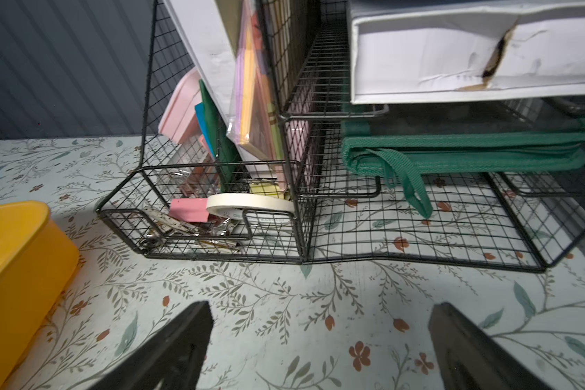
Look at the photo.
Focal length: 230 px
**Question:** Tell me if the storage box located at (561, 38) is further right than the fingers. Answer in JSON.
**Answer:** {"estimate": true}

**Question:** I'm the arm. In my wrist camera, how far is the storage box located at (561, 38) above or below where I'm pointing? I need it in centimetres. Answer in JSON. Count down as positive.
**Answer:** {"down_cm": -10}

**Question:** How far must the jaws travel forward to reach the level of the storage box located at (561, 38)? I need it in centimetres. Answer in JSON.
**Answer:** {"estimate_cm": 7}

